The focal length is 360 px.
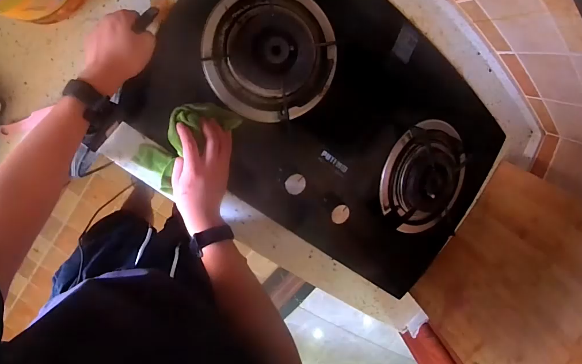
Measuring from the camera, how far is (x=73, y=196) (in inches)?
48.51

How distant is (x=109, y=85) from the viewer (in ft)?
1.189

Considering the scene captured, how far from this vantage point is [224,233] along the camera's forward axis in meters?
0.526

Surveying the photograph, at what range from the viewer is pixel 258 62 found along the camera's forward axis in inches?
20.18

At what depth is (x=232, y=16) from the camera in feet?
1.661

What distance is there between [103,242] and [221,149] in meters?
0.302

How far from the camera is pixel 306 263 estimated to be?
67.9 cm

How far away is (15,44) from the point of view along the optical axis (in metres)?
0.425

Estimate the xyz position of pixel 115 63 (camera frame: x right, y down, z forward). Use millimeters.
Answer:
(-202, -138, 360)

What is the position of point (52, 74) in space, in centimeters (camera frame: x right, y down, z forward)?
(-37.9, -17.1, 45.6)

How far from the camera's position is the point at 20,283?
1261 millimetres

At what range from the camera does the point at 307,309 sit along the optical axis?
65.09 inches

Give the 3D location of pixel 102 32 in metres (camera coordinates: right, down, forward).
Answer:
(-0.226, -0.186, 0.364)
